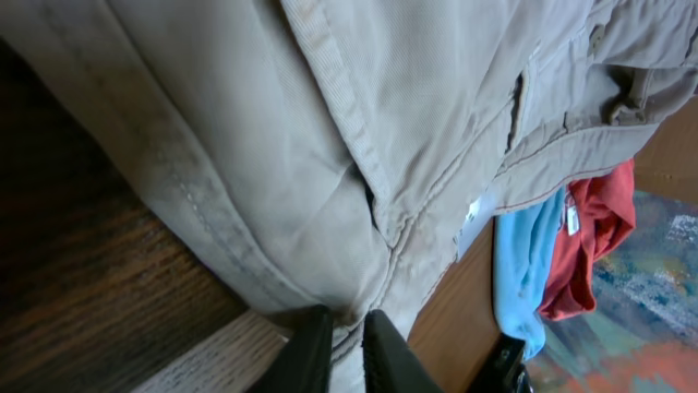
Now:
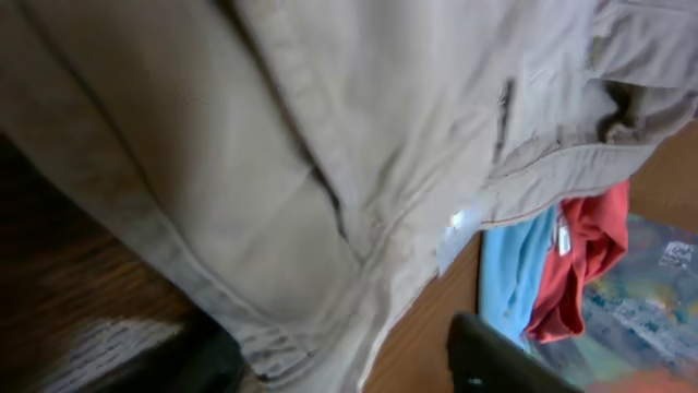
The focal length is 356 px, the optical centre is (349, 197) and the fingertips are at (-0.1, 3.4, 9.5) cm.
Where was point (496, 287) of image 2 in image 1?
[510, 269]
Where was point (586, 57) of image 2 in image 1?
[588, 44]
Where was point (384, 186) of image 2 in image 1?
[410, 180]
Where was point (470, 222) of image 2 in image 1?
[485, 208]
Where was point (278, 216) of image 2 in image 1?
[321, 216]
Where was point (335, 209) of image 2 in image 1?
[369, 202]
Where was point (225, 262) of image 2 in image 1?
[284, 256]
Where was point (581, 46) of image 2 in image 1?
[584, 35]
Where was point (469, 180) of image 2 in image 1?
[484, 170]
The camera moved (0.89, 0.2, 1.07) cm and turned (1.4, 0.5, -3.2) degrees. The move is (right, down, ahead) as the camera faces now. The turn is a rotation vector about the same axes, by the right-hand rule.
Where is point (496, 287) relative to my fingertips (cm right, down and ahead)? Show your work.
Match in image 1: (510, 269)
Lens distortion: small
With the camera's turn undone = (510, 269) rotated by (-1.4, -0.5, 3.2) degrees = (503, 287)
Disparity in x = 503 - 496 = 7 px, too small to triangulate
Estimated depth ~ 24.6 cm
Right of the camera = (x - centre x) * depth / focal length = (496 - 349) * 24.6 / 356 = 10.2 cm
Down from the camera = (y - centre y) * depth / focal length = (287 - 197) * 24.6 / 356 = 6.2 cm
From the fingertips = (right, down, depth) - fingertips = (10.2, 6.2, 24.6) - (-0.1, 3.4, 9.5) = (10.3, 2.8, 15.1) cm
Between the fingers? no
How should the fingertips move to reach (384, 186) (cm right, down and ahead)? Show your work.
Match in image 1: (410, 180)
Lens distortion: small
With the camera's turn undone = (410, 180) rotated by (-1.4, -0.5, 3.2) degrees = (407, 192)
Disparity in x = 407 - 384 = 23 px
Pixels from centre = 407 - 349 = 58 px
Depth = (focal length * move right - pixels from centre * move ahead) / disparity = (356 * 0.89 - 58 * 1.07) / 23 = (316.84 - 62.06) / 23 = 254.78 / 23 = 11.1 cm
Right of the camera = (x - centre x) * depth / focal length = (384 - 349) * 11.1 / 356 = 1.1 cm
Down from the camera = (y - centre y) * depth / focal length = (186 - 197) * 11.1 / 356 = -0.3 cm
From the fingertips = (right, down, depth) - fingertips = (1.1, -0.3, 11.1) - (-0.1, 3.4, 9.5) = (1.2, -3.7, 1.6) cm
Between the fingers? no
